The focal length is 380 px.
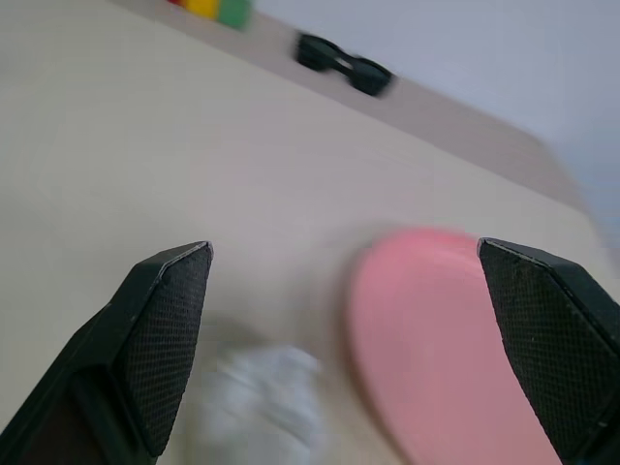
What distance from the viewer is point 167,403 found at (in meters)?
0.073

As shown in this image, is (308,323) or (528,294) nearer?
(528,294)

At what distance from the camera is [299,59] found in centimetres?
53.8

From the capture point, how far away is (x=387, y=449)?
0.585 feet

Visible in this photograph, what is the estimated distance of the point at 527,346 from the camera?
0.079m

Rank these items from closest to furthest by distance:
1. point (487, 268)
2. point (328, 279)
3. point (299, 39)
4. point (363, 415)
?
point (487, 268)
point (363, 415)
point (328, 279)
point (299, 39)

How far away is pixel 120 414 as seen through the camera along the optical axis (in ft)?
0.199

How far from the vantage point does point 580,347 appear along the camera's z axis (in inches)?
2.50

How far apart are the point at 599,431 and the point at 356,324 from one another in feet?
0.494

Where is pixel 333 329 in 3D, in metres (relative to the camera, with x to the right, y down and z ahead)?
(0.017, 0.059, 0.225)

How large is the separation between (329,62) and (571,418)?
53.9 centimetres

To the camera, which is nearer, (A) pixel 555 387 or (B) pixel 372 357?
(A) pixel 555 387

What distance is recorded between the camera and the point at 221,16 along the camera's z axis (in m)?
0.511

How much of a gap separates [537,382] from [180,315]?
74 millimetres

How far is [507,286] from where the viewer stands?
3.44 inches

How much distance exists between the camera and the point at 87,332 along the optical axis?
6.1cm

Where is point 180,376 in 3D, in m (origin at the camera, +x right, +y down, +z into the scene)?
(-0.026, 0.031, 0.080)

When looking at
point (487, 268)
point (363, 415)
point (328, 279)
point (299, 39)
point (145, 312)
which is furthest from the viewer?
point (299, 39)

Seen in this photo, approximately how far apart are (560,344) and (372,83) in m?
0.530

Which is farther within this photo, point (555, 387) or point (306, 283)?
point (306, 283)

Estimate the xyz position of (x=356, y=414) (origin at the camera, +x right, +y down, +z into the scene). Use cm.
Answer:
(2.6, 8.9, 18.5)

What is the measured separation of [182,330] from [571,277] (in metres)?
0.077
